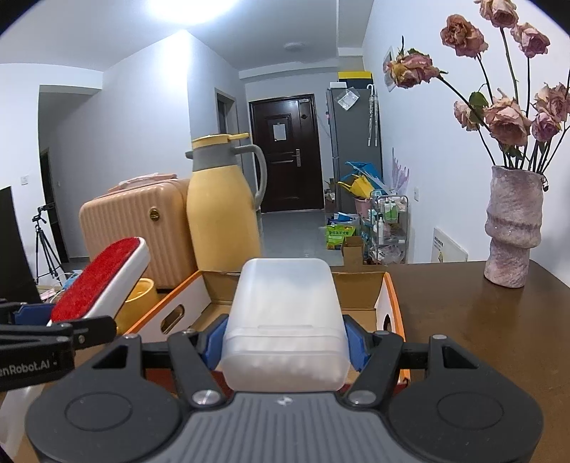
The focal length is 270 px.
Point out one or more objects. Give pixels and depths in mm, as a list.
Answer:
- cardboard box (359, 290): 412 mm
- translucent container (285, 313): 124 mm

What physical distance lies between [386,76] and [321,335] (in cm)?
246.1

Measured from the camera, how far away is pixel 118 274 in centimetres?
17.7

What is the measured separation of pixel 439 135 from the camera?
3.664 feet

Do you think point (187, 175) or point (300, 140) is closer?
point (187, 175)

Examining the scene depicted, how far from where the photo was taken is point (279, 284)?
143 millimetres

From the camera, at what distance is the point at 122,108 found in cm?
238.9

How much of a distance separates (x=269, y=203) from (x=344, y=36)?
3.136 meters

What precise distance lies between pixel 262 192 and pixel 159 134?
270.1cm

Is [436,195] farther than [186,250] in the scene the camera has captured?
Yes

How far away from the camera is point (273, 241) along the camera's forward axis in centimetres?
342.4

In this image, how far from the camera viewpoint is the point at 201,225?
481 mm

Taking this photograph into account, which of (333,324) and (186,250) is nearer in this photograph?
(333,324)

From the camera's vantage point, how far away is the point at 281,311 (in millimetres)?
126

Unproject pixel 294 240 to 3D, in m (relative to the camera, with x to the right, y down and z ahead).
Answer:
(0.107, -0.219, 3.375)

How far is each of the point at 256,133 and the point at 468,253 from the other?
4286 millimetres

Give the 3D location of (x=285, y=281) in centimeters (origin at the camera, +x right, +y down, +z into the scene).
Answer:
(0.0, 1.3, 14.6)

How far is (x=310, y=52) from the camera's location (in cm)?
315.1
